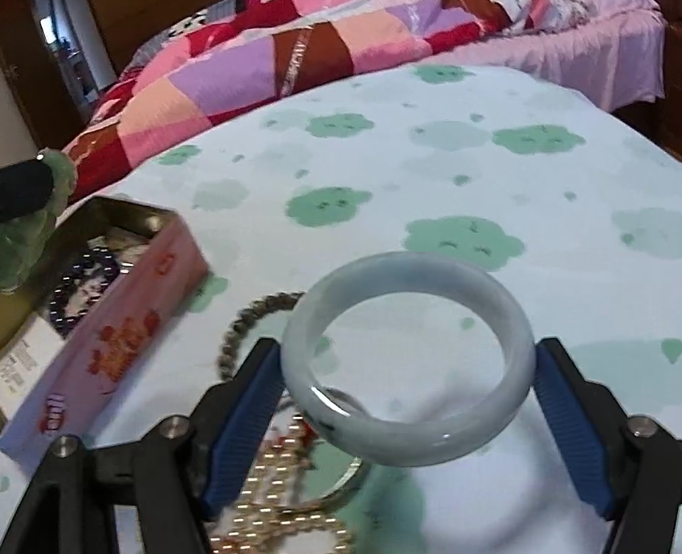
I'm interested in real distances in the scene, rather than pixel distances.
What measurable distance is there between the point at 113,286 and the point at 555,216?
263 mm

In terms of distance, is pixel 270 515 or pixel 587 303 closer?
pixel 270 515

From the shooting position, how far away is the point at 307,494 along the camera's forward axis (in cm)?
15.7

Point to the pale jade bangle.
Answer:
(410,355)

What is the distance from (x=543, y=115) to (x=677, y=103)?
3.844 feet

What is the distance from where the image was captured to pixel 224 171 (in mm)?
372

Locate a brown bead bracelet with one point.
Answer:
(248, 325)

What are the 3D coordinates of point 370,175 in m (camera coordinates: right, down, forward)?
(0.021, -0.075, 0.300)

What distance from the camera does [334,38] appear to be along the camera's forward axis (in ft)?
2.77

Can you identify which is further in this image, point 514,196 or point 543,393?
point 514,196

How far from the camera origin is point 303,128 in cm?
38.3

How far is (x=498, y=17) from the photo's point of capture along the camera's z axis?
0.87 m

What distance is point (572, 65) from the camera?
853mm

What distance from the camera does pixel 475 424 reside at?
0.290 ft

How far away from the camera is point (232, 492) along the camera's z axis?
0.252ft

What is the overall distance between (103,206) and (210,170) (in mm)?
112

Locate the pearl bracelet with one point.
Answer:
(280, 531)

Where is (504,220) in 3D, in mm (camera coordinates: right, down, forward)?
(97, -33, 231)

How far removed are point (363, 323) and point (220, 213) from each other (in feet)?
0.57

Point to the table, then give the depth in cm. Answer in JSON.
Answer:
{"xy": [551, 213], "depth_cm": 22.1}

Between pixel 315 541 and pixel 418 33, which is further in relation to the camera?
pixel 418 33
